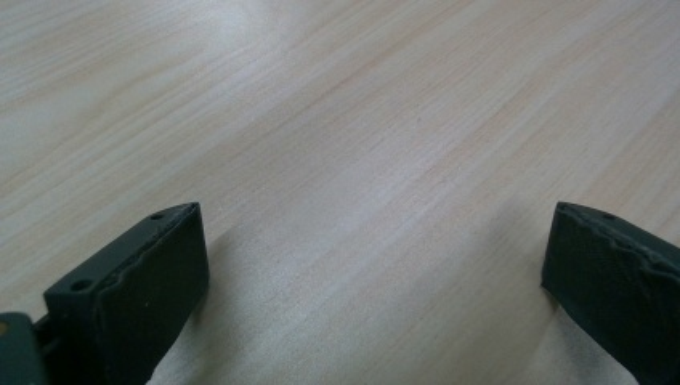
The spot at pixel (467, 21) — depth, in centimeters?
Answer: 15.2 centimeters.
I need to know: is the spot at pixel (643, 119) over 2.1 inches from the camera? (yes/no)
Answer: Yes.
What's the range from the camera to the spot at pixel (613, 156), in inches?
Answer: 4.7 inches.
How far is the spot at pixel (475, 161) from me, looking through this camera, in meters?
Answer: 0.119 meters.
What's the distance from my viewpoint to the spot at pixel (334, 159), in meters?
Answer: 0.119 meters.
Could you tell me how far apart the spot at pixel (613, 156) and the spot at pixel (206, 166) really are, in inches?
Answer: 5.5 inches.
